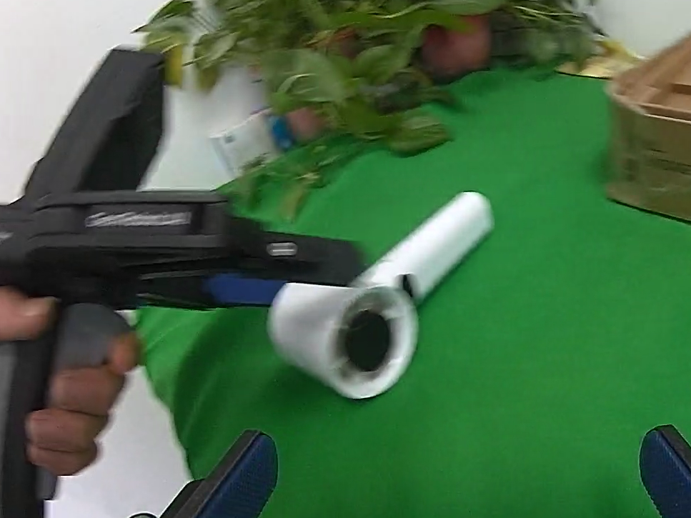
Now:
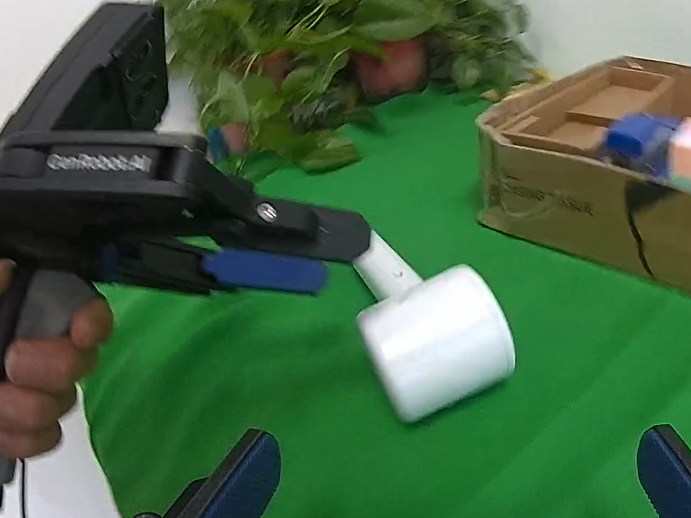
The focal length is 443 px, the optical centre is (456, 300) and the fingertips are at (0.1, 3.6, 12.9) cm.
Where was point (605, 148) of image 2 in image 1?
out of view
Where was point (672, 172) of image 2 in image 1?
out of view
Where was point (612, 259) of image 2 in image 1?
out of view
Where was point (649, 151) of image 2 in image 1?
out of view
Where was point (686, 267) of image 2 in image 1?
out of view
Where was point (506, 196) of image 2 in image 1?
[645, 169]
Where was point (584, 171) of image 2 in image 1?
out of view
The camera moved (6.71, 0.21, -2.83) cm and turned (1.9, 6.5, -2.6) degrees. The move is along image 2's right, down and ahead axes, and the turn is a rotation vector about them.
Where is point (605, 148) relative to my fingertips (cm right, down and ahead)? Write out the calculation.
Same point in image 1: out of view, so can't triangulate
Estimated depth: about 27.5 cm
Right of the camera: about 10.1 cm
Down from the camera: about -10.3 cm
Offset = (right, down, depth) - fingertips = (10.1, -10.3, 27.5) - (0.1, 3.6, 12.9) = (10.0, -13.9, 14.6) cm
Is that point where the fingertips would close? no
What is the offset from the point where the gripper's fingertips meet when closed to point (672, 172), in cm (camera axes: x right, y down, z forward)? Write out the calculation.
Same point in image 1: out of view, so can't triangulate
Estimated depth: about 24.0 cm
Right of the camera: about 13.2 cm
Down from the camera: about -7.9 cm
Offset = (right, down, depth) - fingertips = (13.2, -7.9, 24.0) - (0.1, 3.6, 12.9) = (13.1, -11.5, 11.1) cm
Is that point where the fingertips would close? no
